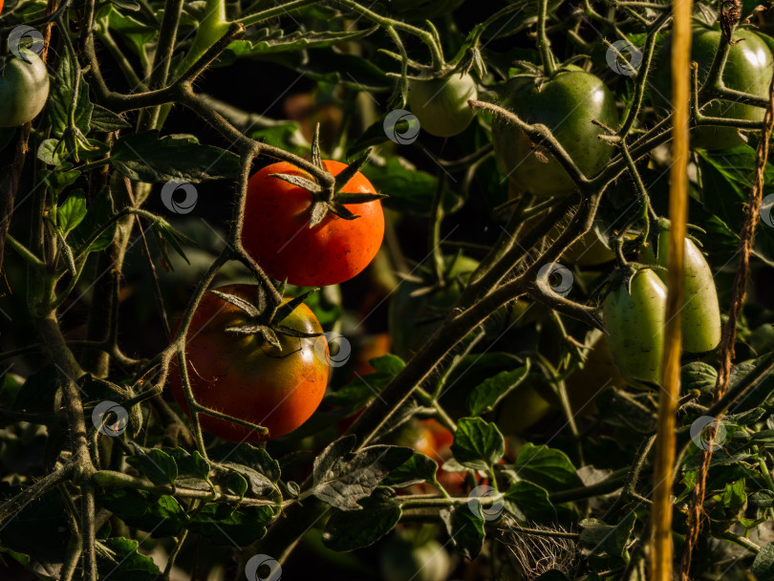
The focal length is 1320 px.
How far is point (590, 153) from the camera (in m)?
0.52
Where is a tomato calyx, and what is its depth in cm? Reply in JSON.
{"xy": [333, 191], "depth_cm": 49.2}
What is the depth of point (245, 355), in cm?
49.2
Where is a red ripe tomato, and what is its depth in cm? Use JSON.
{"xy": [251, 369], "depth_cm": 49.3}
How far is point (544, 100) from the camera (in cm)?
52.6
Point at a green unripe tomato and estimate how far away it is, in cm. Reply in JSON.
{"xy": [565, 124], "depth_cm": 51.9}
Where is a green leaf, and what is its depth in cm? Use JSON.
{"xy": [290, 40], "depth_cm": 54.2}
